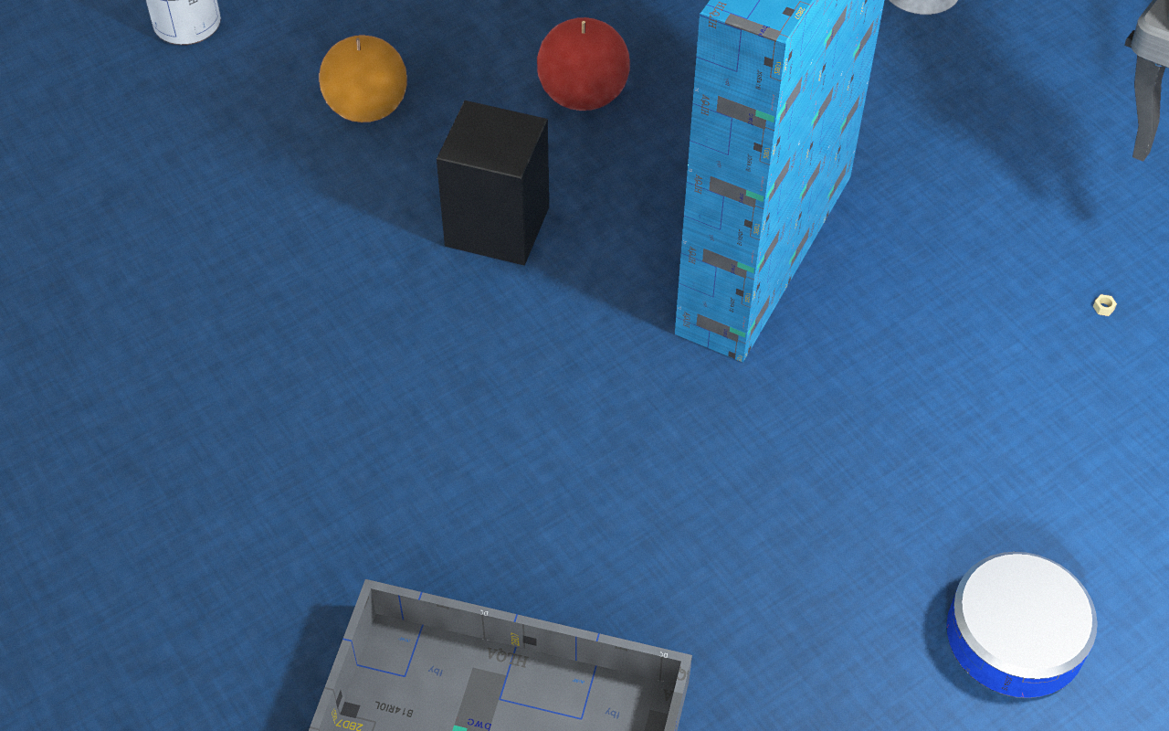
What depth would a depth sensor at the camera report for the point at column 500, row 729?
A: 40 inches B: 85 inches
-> A
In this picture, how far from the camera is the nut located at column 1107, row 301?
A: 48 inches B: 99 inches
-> A
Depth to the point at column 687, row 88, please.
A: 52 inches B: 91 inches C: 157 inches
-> A
